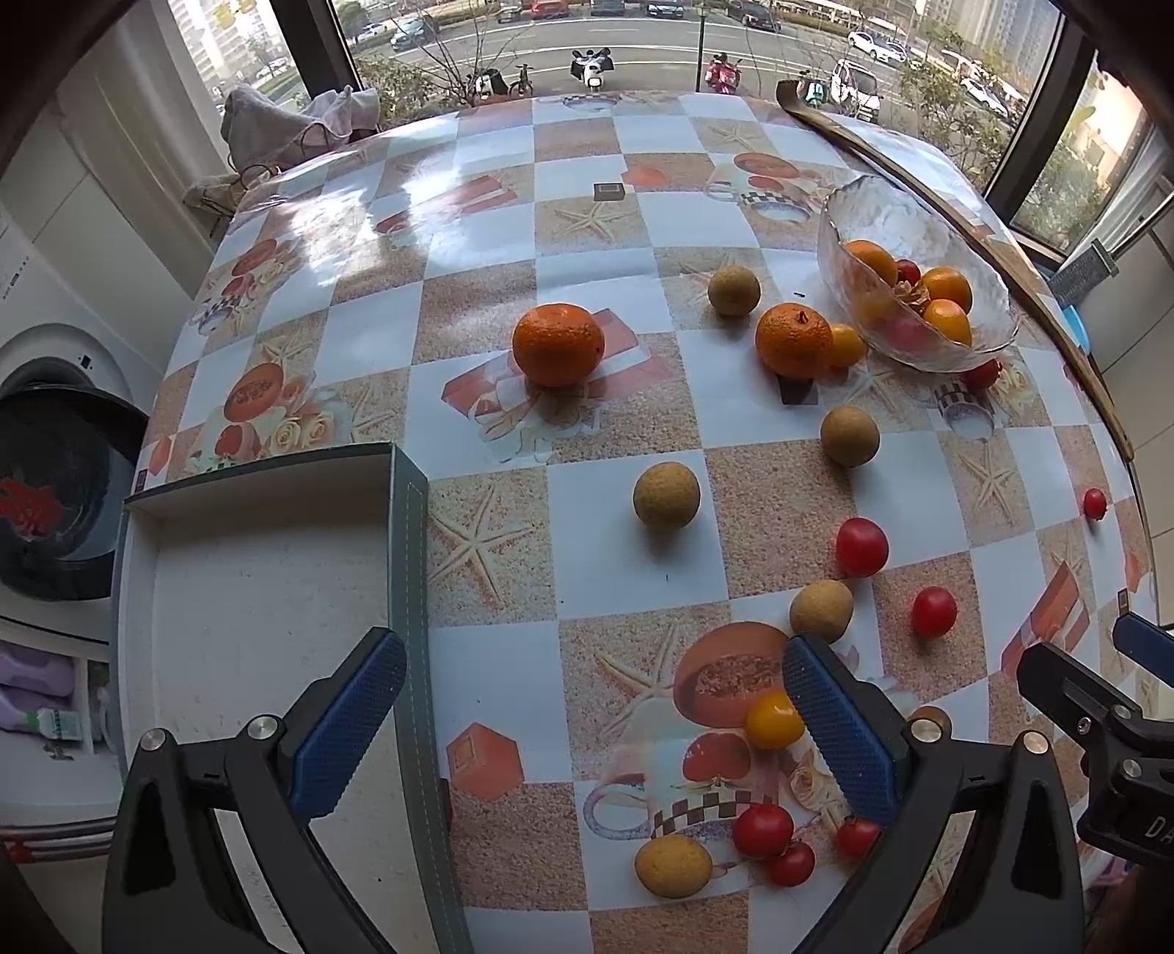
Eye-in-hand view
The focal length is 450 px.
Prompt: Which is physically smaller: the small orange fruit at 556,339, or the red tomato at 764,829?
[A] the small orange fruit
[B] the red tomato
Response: [B] the red tomato

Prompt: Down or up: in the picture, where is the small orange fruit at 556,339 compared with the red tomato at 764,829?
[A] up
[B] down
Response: [A] up

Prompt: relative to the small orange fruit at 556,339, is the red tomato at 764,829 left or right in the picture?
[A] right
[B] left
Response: [A] right

